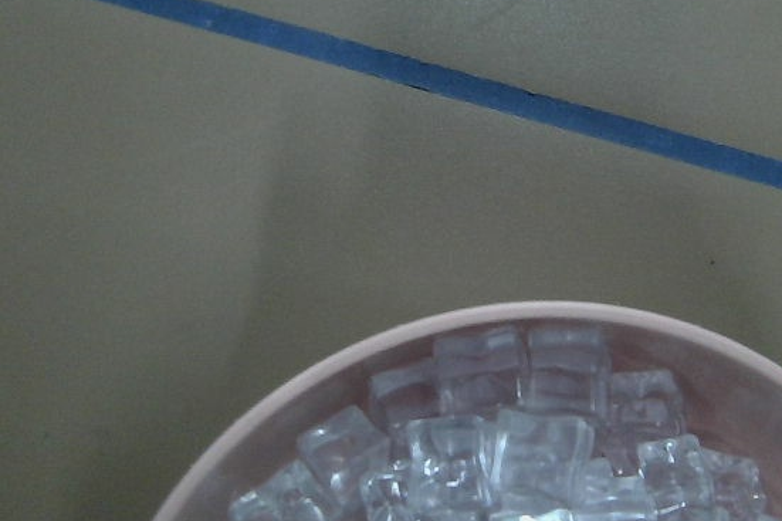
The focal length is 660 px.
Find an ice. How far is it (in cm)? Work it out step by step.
Position in the image: (345, 446)
Edges: (320, 479), (378, 431)
Apparent span = √((378 − 320)² + (479 − 431)²) = 75 px
Actual span ≈ 2.3 cm
Distance from the camera = focal length × actual span / apparent span = 660 × 2.3 / 75 = 20.2 cm
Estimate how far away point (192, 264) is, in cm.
23.9
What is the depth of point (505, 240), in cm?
24.3
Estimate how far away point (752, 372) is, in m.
0.150
